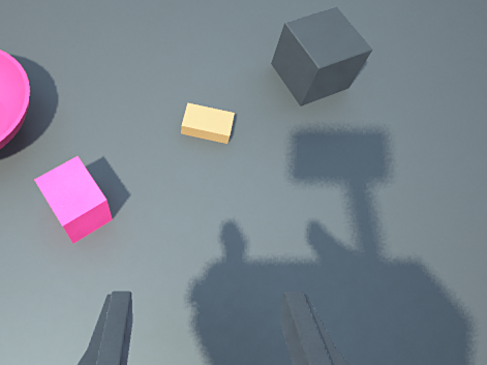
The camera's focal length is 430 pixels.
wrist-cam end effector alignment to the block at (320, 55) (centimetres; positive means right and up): +9.6, +4.2
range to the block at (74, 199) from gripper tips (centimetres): 15.7
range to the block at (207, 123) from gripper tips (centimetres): 21.0
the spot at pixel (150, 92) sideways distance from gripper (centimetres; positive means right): -3.2
